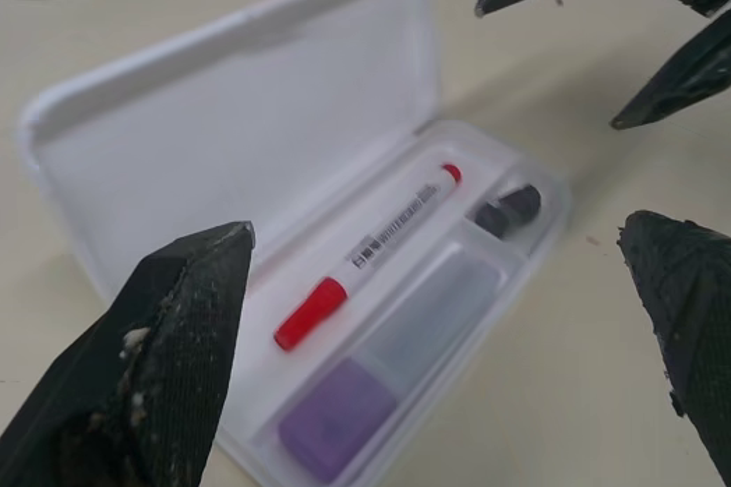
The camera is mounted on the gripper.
Input: Any idea how wide the purple marker at pixel 332,423 is (metres)? Number only.
Output: 0.025
Input: When you look at this photo, can you tell me which of the two, the case or the purple marker at pixel 332,423, is positioned farther away from the camera that took it?
Output: case
